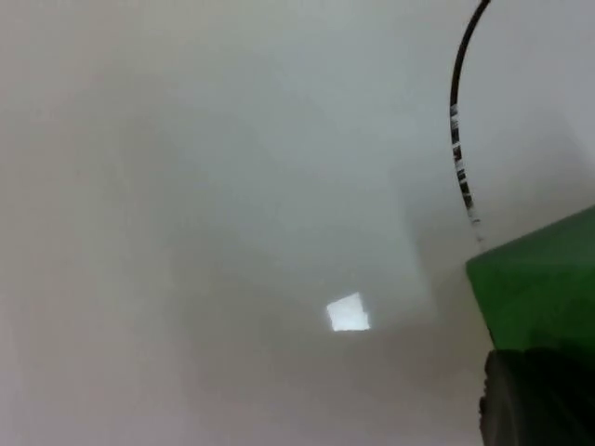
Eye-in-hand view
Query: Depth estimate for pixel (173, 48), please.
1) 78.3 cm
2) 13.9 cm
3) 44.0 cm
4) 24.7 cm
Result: 2
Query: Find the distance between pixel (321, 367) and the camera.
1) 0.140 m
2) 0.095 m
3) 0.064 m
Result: 1
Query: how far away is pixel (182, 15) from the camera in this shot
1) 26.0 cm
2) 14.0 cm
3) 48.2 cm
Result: 2
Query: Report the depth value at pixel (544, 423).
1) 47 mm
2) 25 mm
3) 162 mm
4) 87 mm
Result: 4
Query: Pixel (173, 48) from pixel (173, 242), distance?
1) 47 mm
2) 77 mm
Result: 1
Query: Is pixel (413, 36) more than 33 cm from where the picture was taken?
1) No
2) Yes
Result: 1
